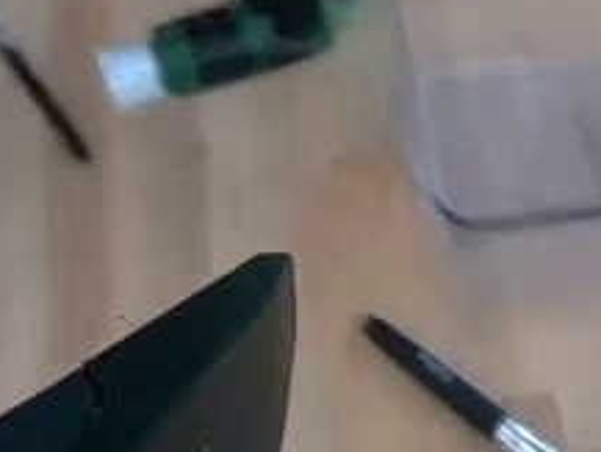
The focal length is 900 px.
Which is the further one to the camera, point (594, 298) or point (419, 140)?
point (419, 140)

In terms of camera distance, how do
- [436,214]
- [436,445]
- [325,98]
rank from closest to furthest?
[436,445], [436,214], [325,98]

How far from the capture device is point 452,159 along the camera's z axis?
424 millimetres

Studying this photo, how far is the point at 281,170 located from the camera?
1.416 feet

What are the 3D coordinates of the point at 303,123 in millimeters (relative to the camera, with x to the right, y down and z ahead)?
(2, -50, 443)

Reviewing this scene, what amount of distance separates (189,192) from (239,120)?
45 mm

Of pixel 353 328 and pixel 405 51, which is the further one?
pixel 405 51

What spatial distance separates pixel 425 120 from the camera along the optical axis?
43.6 cm

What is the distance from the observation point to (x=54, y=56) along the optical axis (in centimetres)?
47.8

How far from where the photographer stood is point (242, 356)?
88mm

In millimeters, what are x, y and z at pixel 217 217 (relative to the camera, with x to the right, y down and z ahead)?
(-36, -5, 424)

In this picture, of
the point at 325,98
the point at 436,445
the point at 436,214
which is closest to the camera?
the point at 436,445

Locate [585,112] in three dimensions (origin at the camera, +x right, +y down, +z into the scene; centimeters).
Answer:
(14.0, -5.6, 42.7)

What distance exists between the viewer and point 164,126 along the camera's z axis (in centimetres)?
45.1

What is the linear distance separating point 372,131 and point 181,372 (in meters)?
0.366

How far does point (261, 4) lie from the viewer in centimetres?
42.9

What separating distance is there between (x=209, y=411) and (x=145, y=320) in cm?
33.2

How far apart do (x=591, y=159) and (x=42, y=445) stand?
15.09 inches

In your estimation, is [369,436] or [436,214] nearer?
[369,436]

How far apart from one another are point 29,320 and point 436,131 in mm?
200

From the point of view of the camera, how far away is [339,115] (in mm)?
443

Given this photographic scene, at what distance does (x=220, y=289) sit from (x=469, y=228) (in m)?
0.315

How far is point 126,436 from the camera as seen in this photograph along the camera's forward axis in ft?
0.224
